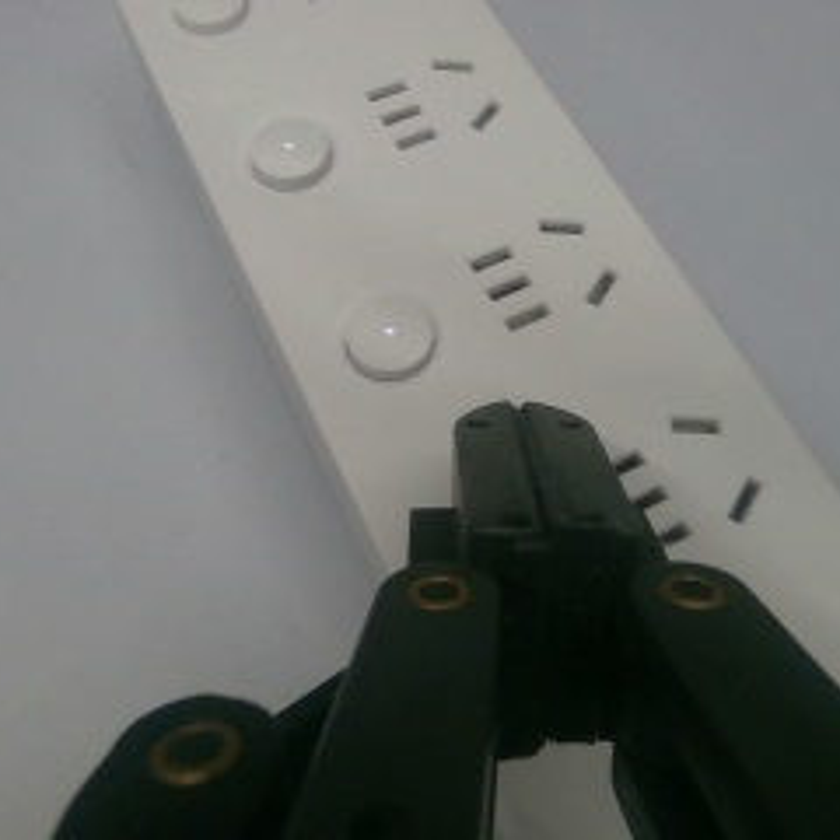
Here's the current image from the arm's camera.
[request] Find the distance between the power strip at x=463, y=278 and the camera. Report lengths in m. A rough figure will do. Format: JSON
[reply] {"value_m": 0.13}
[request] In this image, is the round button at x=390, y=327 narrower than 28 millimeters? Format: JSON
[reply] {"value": true}
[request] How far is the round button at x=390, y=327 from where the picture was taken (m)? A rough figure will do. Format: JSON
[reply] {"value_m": 0.13}
